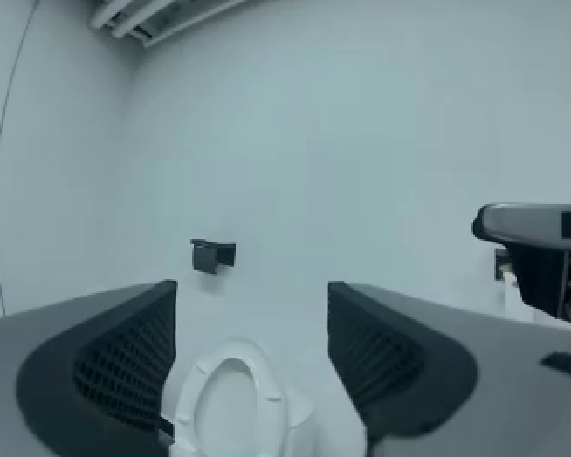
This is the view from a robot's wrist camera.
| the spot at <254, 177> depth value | 113.9 cm. |
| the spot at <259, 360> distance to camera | 75.1 cm. |
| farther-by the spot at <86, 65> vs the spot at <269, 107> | 16.9 cm. |
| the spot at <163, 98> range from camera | 147.7 cm. |
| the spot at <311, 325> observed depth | 99.8 cm. |
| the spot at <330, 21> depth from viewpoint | 101.2 cm. |
